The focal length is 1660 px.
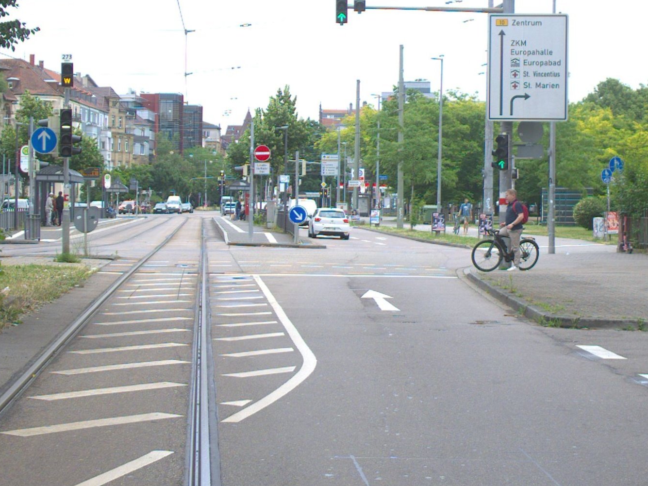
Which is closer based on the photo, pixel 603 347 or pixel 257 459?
pixel 257 459

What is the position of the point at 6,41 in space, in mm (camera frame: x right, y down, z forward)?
(-3656, -2301, 19067)

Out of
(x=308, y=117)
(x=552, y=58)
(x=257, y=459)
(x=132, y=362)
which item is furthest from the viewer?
(x=308, y=117)

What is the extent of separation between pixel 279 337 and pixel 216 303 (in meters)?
5.77

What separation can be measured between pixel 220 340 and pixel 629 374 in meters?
4.77

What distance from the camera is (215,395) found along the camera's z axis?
1295 centimetres

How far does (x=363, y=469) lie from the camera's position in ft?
30.9

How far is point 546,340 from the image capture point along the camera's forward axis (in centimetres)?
1820

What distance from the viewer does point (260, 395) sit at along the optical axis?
42.4 ft

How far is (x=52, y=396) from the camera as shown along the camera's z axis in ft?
41.4

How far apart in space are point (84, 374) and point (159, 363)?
111cm

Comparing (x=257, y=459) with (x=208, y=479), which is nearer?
(x=208, y=479)

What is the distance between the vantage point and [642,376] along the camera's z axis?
14942 millimetres

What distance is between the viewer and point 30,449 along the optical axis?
1015 cm

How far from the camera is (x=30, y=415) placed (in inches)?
453

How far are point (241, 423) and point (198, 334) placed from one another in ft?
23.1

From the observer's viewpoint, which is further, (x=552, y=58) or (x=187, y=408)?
(x=552, y=58)

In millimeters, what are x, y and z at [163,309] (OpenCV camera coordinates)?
(-2152, 876, 22264)

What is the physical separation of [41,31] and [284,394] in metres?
7.62

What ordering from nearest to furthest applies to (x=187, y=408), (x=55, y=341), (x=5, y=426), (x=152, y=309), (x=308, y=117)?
1. (x=5, y=426)
2. (x=187, y=408)
3. (x=55, y=341)
4. (x=152, y=309)
5. (x=308, y=117)

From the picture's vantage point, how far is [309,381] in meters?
13.9

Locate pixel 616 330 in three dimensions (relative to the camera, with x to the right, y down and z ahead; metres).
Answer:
(3.47, 1.04, 19.74)

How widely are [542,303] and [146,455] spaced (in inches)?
532
